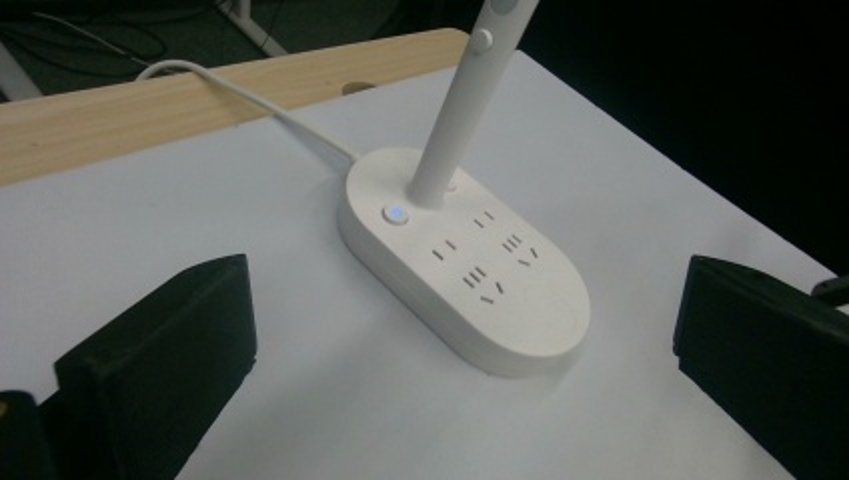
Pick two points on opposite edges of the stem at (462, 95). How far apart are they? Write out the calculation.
Actual size ≈ 2.0 cm
Edge pixels: (448, 88), (484, 106)
Size in pixels = √((484 - 448)² + (106 - 88)²) = 40 px
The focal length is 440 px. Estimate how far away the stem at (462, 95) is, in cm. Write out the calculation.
Depth = focal length · actual size / size in pixels = 440 · 2.0 / 40 = 22.0 cm
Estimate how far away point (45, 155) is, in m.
0.274
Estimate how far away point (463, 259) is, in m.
0.260
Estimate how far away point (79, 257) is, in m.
0.220
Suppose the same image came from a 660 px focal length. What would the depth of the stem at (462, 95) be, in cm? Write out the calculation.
Depth = focal length · actual size / size in pixels = 660 · 2.0 / 40 = 33.0 cm
